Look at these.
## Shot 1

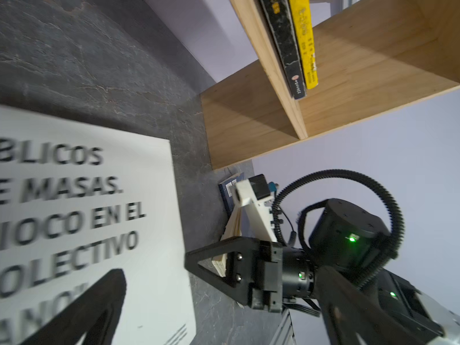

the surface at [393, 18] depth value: 333 millimetres.
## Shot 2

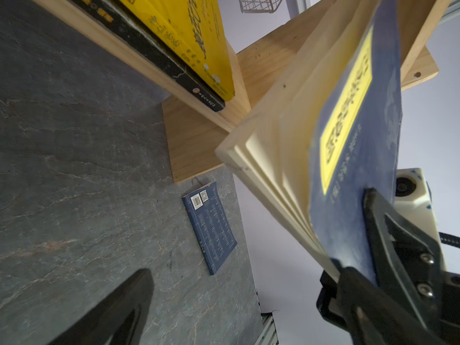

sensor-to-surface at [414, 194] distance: 165 millimetres.
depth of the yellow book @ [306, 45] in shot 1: 159 millimetres.
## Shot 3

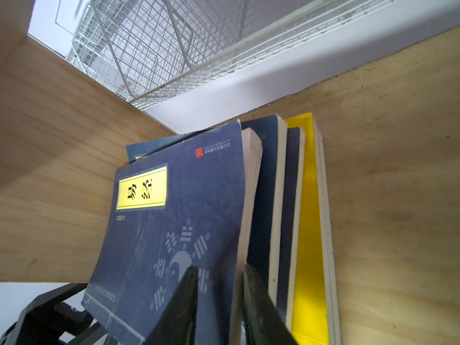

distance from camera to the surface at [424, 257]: 120 millimetres.
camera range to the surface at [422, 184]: 127 millimetres.
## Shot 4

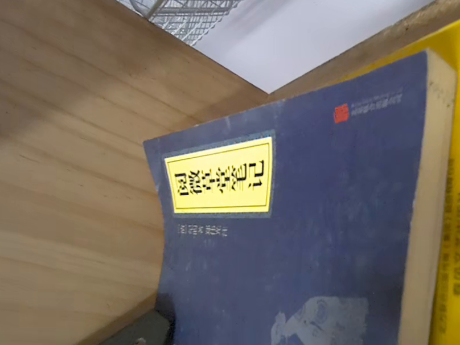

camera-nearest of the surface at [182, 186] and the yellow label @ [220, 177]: The yellow label @ [220, 177].
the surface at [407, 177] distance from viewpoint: 96 millimetres.
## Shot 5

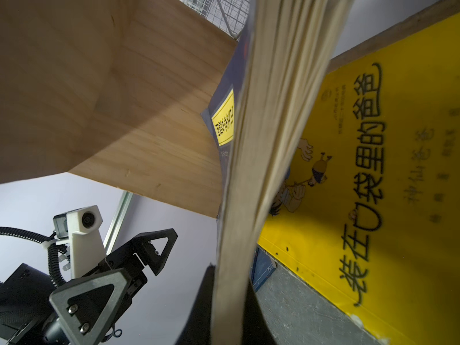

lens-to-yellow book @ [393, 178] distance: 99 millimetres.
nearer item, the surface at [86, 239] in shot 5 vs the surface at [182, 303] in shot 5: The surface at [86, 239] in shot 5.
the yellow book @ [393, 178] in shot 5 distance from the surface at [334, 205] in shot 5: 34 millimetres.
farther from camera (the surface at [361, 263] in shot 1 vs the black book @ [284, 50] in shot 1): The surface at [361, 263] in shot 1.
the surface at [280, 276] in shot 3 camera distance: 113 millimetres.
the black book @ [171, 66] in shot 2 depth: 145 millimetres.
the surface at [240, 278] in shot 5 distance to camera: 62 millimetres.
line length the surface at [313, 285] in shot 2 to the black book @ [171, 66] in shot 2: 711 millimetres.
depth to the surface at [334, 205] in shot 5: 124 millimetres.
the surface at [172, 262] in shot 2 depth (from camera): 375 millimetres.
